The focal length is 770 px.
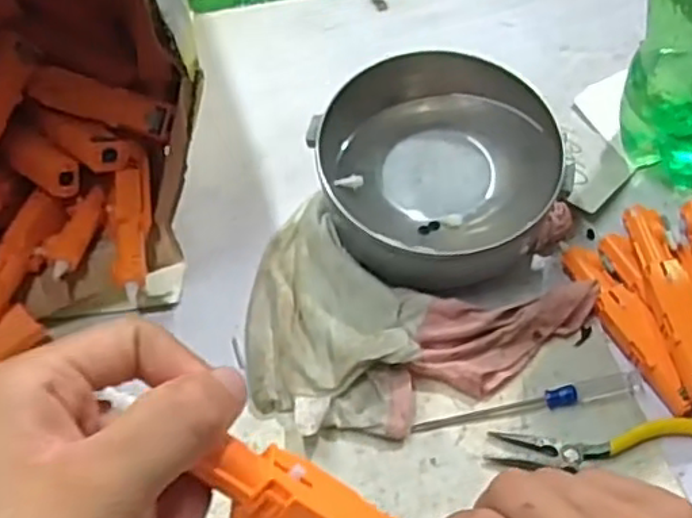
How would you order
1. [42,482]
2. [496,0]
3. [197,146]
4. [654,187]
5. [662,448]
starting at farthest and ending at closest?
[496,0] > [197,146] > [654,187] > [662,448] > [42,482]

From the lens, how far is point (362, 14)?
64.4 cm

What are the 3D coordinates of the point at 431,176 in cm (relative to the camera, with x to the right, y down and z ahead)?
(5.4, -5.2, 47.8)

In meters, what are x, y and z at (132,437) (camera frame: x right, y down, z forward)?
(-0.053, 0.046, 0.209)

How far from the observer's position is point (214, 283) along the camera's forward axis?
0.494 metres

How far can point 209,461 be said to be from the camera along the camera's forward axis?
0.227 m

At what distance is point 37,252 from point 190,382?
0.282 meters

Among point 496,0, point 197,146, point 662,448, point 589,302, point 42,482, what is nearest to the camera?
point 42,482

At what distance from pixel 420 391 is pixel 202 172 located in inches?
9.02

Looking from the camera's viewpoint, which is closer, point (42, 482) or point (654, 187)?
point (42, 482)

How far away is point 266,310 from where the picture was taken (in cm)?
45.9

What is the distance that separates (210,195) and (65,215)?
0.094m

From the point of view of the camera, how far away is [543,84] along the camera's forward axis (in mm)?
581

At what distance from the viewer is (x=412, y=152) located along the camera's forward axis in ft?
1.609

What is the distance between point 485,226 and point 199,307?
0.178 metres

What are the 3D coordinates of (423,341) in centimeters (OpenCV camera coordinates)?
(4.4, 4.6, 42.8)

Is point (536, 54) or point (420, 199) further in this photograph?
point (536, 54)

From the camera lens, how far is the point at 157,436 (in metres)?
0.209

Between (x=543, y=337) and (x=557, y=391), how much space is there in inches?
1.40

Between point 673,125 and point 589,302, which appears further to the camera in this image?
point 673,125

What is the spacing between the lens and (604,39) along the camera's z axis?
59.4 centimetres

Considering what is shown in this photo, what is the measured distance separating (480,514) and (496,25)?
1.569 ft

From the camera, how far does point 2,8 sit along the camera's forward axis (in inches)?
18.58
